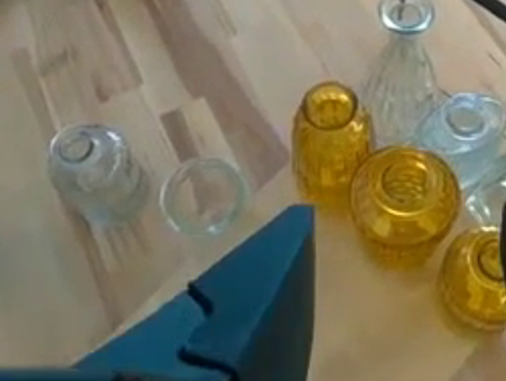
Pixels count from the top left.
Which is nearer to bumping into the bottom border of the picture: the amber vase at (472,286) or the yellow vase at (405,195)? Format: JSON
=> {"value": "the amber vase"}
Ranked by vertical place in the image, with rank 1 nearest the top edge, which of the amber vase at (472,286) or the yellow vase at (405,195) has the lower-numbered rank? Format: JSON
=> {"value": "the yellow vase"}
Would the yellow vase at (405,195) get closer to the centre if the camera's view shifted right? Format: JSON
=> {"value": "yes"}
